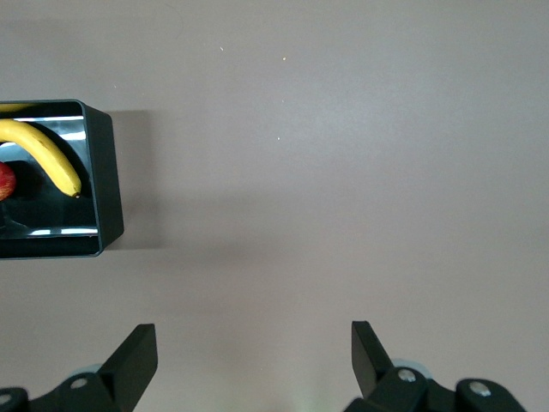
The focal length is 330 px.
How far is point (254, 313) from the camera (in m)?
0.640
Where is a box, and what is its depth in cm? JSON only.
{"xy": [107, 172], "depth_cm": 55.4}
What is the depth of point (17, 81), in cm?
57.5
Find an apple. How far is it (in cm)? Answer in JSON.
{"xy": [6, 183], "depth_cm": 55.2}
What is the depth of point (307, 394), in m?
0.668
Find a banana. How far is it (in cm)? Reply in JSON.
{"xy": [46, 155], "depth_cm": 53.5}
